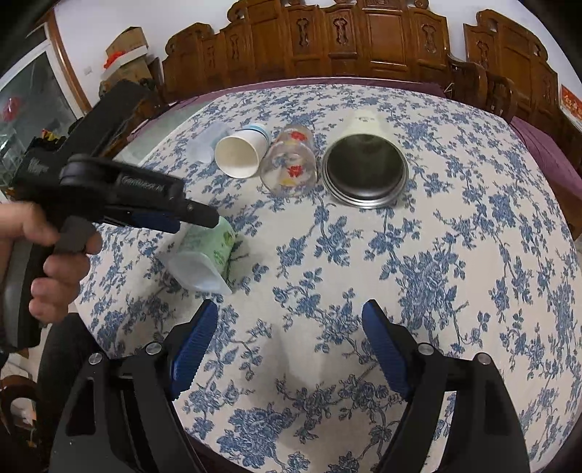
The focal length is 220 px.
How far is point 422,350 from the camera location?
72 millimetres

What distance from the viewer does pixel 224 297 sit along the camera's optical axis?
0.212 metres

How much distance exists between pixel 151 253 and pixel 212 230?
141 millimetres

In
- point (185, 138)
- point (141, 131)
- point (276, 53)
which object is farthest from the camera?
point (141, 131)

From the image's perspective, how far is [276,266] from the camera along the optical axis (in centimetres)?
22.1

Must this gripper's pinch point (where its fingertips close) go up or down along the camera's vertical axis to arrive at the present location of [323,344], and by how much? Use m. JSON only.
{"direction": "down", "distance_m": 0.044}

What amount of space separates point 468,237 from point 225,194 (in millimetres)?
320

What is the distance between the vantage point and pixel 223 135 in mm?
365

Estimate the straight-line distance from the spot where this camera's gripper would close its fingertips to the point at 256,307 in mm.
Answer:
81

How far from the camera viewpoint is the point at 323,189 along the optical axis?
0.891 ft

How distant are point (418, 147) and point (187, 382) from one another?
396 millimetres

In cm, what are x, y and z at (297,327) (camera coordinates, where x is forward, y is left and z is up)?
(18.2, -0.6, -7.0)

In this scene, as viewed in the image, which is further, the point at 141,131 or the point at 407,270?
the point at 141,131

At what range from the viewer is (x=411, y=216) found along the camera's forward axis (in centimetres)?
22.2

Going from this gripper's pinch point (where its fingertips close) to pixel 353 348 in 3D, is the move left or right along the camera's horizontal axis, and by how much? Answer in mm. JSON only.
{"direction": "right", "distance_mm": 50}

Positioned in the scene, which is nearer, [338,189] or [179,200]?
[179,200]

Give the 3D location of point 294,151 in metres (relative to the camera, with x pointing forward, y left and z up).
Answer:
(0.237, -0.006, 0.106)

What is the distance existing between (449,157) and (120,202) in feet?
1.340

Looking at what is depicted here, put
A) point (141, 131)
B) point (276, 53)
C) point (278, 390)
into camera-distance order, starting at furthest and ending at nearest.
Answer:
1. point (141, 131)
2. point (276, 53)
3. point (278, 390)

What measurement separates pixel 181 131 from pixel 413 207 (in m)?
0.634

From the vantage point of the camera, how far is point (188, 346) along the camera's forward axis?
3.20 inches

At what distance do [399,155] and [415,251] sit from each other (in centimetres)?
9.6

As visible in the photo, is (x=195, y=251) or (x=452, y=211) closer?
(x=195, y=251)

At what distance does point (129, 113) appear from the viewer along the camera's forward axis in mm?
105

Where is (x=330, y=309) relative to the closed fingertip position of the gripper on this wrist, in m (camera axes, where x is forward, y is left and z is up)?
(0.056, -0.034, -0.019)

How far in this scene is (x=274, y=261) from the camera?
22.5 cm

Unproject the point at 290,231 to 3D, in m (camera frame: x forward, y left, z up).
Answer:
(0.243, -0.001, 0.015)
